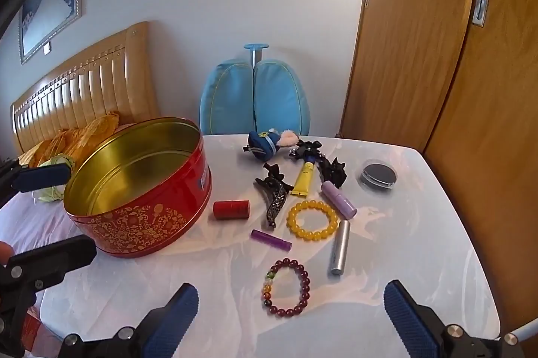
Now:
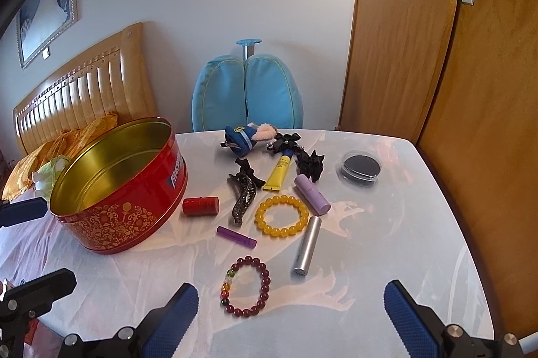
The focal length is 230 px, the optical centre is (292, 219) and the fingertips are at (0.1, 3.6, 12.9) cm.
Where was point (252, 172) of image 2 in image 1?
[281, 177]
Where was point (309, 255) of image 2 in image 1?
[344, 256]
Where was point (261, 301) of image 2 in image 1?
[303, 300]
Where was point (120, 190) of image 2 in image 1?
[153, 190]
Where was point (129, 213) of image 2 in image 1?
[160, 215]
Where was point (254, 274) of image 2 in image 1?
[293, 275]
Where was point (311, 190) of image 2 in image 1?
[338, 196]
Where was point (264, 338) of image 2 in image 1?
[309, 336]
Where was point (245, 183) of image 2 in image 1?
[277, 187]
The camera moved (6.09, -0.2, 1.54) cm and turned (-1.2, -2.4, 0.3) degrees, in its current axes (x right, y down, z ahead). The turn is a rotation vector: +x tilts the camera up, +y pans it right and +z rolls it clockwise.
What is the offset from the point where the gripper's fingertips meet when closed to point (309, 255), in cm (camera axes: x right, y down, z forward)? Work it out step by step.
Same point in image 1: (344, 256)
Lens distortion: small
With the camera's turn undone = (344, 256) rotated by (1.2, 2.4, -0.3) degrees = (354, 251)
Parallax in x = 354 - 309 = 45 px
Pixels from centre = 354 - 292 = 62 px
Depth = (focal length * move right - pixels from centre * move ahead) / parallax = (230 * 6.09 - 62 * 1.54) / 45 = (1400.7 - 95.48) / 45 = 1305.22 / 45 = 29.0 cm
Right of the camera = (x - centre x) * depth / focal length = (309 - 292) * 29.0 / 230 = 2.1 cm
Down from the camera = (y - centre y) * depth / focal length = (255 - 219) * 29.0 / 230 = 4.5 cm
From the fingertips = (right, down, depth) - fingertips = (2.1, 4.5, 29.0) - (0.1, 3.6, 12.9) = (2.0, 0.9, 16.1) cm
Between the fingers? no
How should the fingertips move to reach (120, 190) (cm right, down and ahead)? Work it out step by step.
Same point in image 1: (153, 190)
Lens distortion: too large to triangulate
Estimated depth ≈ 22.8 cm
Right of the camera ≈ -21.7 cm
Down from the camera ≈ -3.7 cm
From the fingertips = (right, down, depth) - fingertips = (-21.7, -3.7, 22.8) - (0.1, 3.6, 12.9) = (-21.8, -7.3, 9.9) cm
Between the fingers? no
